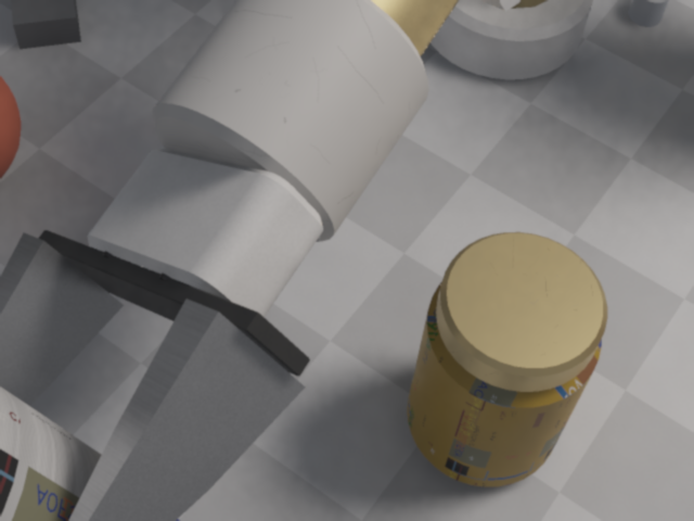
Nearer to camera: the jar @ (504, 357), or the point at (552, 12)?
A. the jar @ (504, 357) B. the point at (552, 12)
A

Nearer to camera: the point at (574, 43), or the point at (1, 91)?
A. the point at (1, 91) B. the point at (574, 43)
A

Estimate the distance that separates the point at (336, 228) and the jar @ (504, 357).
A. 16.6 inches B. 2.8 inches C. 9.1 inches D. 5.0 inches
B

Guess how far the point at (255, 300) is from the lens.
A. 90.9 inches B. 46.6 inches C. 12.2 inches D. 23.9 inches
C

